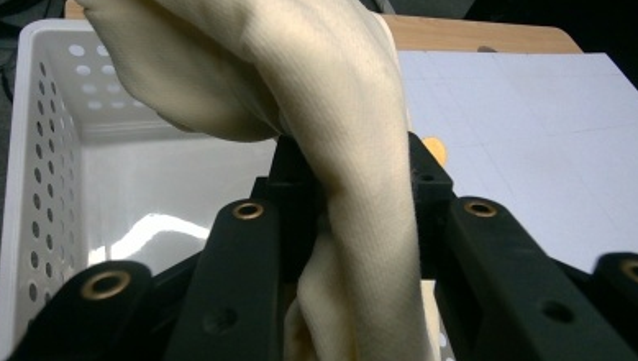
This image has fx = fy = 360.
From the cloth located at (348, 132), how far is the basket located at (45, 148)?
Options: 19.9 cm | 36.8 cm
19.9 cm
If I'm looking through this camera, how far away is the surface at (396, 145)?
Options: 4.0 cm | 8.0 cm | 16.0 cm | 32.1 cm
8.0 cm
Which of these is closer to the viewer: the cloth located at (348, 132) or the basket located at (45, 148)?
Options: the basket | the cloth
the cloth
Which is closer to the camera if you compare the surface at (4, 273) and the surface at (610, 66)?
Options: the surface at (4, 273) | the surface at (610, 66)
the surface at (4, 273)
Please tell me the depth of the surface at (401, 202) as seen from the camera.
Options: 3.9 cm | 7.7 cm | 15.3 cm
7.7 cm
what depth is the surface at (389, 181) at
Options: 7.6 cm | 4.3 cm
7.6 cm
